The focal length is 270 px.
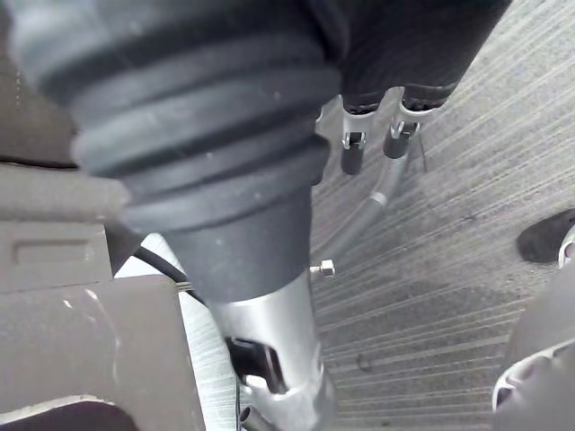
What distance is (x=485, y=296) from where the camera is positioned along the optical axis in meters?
0.49

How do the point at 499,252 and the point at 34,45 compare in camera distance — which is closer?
the point at 34,45

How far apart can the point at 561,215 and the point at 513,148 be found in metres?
0.13

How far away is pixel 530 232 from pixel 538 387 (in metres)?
0.38

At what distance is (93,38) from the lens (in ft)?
0.13

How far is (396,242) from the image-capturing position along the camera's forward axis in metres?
0.57

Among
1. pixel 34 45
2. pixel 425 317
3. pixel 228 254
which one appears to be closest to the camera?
pixel 34 45

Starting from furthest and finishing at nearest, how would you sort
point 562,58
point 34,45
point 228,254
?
1. point 562,58
2. point 228,254
3. point 34,45

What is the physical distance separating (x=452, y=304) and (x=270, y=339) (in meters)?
0.57

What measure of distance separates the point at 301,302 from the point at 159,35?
0.221 ft

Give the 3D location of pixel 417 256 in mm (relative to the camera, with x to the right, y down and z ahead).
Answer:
(277, 60, 547)

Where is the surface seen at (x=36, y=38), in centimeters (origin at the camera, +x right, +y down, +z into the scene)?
(-3.6, -2.8, 3.9)

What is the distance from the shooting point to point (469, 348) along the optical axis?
51.9cm

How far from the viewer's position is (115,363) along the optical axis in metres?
0.13

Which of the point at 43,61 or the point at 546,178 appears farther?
the point at 546,178

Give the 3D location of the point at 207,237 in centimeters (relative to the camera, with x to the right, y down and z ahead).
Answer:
(-1.6, 0.2, 5.9)

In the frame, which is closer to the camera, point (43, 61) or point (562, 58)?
point (43, 61)

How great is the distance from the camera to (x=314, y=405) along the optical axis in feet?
0.32

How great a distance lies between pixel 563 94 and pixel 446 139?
6.37 inches

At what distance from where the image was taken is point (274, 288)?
0.07 m

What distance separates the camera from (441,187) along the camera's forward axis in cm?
50.4

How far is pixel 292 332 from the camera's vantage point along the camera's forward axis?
77 mm

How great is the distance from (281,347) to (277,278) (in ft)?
0.07
